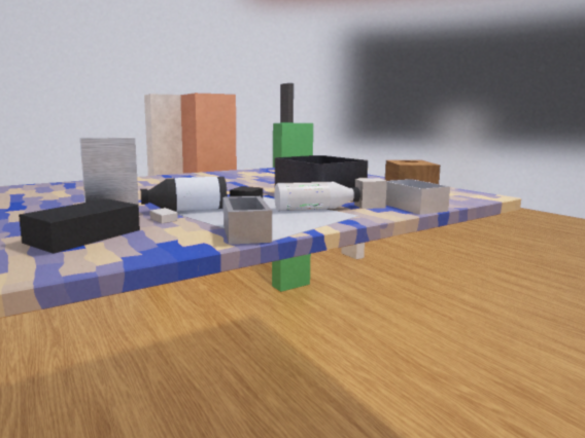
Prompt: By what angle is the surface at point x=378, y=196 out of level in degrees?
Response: 90 deg

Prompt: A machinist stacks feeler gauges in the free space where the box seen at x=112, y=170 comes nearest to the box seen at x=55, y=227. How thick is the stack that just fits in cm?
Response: 3 centimetres

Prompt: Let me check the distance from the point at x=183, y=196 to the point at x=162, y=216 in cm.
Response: 7 centimetres

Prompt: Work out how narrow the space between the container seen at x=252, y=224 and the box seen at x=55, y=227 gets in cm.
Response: 14 centimetres

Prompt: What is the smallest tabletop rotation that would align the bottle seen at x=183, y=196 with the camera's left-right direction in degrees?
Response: 21 deg

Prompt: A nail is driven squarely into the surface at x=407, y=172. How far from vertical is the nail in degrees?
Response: 90 deg

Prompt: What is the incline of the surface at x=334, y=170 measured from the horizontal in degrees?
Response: 90 deg

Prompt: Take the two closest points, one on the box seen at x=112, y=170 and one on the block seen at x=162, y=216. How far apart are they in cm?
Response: 4 centimetres

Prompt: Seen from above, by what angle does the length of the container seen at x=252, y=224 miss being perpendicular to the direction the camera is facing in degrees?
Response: 77 deg

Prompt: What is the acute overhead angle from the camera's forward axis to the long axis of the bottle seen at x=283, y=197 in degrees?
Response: 75 deg

